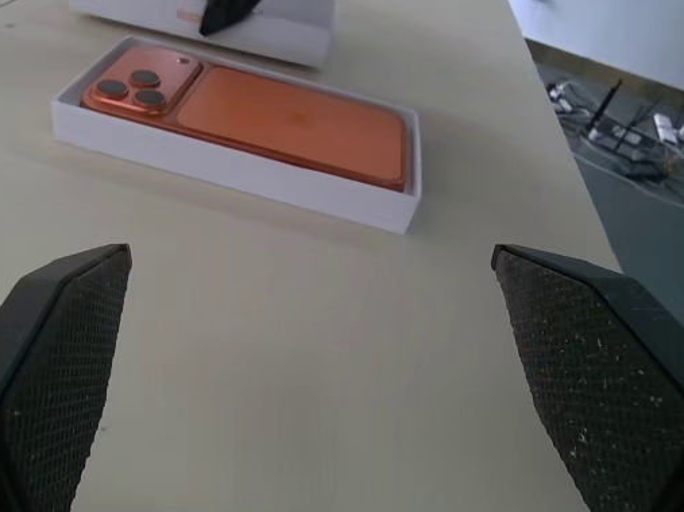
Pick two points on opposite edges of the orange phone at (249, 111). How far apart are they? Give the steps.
Real span ~ 16.0 cm
Opposite edges: (104, 72), (410, 155)
Apparent span = sqrt((410 - 104)**2 + (155 - 72)**2) = 317 px
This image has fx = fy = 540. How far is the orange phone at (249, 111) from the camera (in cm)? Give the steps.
Depth = focal length * real span / apparent span = 540 * 16.0 / 317 = 27.3 cm
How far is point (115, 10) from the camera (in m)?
0.361
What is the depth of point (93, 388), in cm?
8.1
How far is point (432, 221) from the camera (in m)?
0.259
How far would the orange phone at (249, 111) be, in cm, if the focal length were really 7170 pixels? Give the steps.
Depth = focal length * real span / apparent span = 7170 * 16.0 / 317 = 361.9 cm
